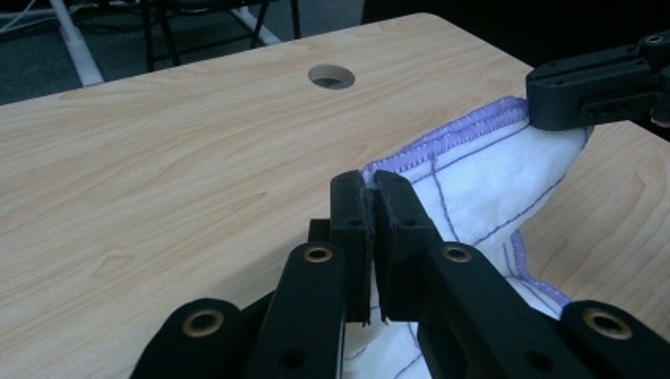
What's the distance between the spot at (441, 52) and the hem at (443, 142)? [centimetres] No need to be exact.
That's roughly 36 cm.

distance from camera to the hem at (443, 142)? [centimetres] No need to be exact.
Depth: 12 cm.

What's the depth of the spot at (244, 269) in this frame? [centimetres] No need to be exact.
Around 21 cm.

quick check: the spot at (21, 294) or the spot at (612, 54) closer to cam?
The spot at (612, 54), it seems.

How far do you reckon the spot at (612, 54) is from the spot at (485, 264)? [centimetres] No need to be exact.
Roughly 14 cm in a straight line.

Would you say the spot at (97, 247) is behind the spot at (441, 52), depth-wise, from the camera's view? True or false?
False

